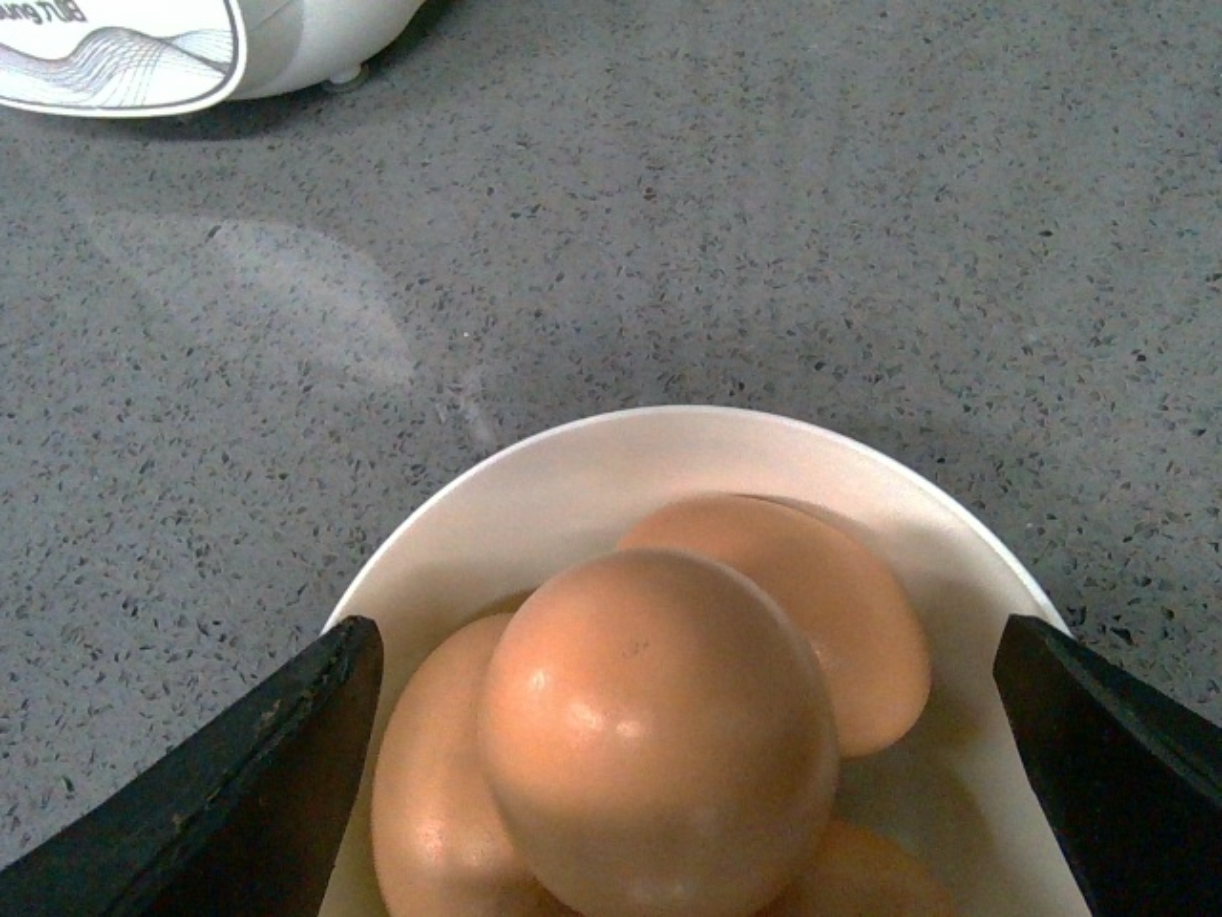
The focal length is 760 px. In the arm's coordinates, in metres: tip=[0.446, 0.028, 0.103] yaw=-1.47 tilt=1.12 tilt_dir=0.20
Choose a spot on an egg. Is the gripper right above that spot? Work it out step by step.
Egg: pixel (659, 734)
Spot straight below the gripper: (672, 638)
Error right in the image ≈ 0.001 m
Error up in the image ≈ -0.017 m
Image right, in the arm's axes = (cos(yaw), sin(yaw)) = (cos(-1.47), sin(-1.47)) = (0.101, -0.995)
Image up, in the arm's axes = (-sin(yaw), cos(yaw)) = (0.995, 0.101)
Move = error right × image right + error up × image up = 0.001 × (0.101, -0.995) + (-0.017) × (0.995, 0.101) = (-0.017, -0.003) m
New position = tip + move = (0.446, 0.028) + (-0.017, -0.003) = (0.429, 0.025) m
Length of the move = √((-0.017)² + (-0.003)²) = 0.017 m
Lined up (within 0.02 m)? 0.017 < 0.02, so yes
